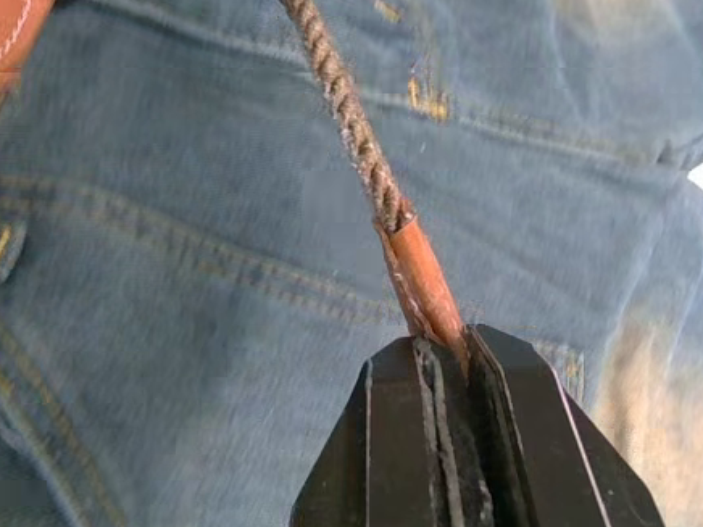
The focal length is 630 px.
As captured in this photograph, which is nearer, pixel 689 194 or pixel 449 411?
pixel 449 411

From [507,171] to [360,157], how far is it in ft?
0.526

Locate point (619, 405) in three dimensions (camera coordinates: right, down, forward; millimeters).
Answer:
(114, 60, 257)

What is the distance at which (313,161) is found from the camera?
20.4 cm

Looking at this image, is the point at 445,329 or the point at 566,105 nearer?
the point at 445,329

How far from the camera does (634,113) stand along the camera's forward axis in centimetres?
29.9

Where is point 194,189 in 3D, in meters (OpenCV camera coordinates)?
(-0.043, -0.020, 0.181)

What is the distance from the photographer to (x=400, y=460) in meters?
0.063

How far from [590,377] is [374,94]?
0.139 meters

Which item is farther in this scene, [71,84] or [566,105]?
[566,105]

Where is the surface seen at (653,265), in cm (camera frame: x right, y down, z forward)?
(14.0, 0.0, 28.2)

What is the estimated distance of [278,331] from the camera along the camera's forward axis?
18.9cm

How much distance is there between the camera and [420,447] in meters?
0.064

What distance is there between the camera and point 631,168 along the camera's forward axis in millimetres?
279

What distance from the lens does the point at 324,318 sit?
0.197m

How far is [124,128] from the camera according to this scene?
0.574ft

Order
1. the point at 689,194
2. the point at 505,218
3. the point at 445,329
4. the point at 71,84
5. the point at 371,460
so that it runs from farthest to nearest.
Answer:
the point at 689,194 > the point at 505,218 > the point at 71,84 > the point at 445,329 > the point at 371,460

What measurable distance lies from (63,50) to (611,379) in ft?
0.738

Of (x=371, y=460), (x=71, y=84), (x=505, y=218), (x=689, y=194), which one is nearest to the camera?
(x=371, y=460)

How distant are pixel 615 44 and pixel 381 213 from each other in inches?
10.58

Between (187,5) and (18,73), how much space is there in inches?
2.16

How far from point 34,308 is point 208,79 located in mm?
82

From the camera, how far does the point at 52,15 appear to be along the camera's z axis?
17.1 cm
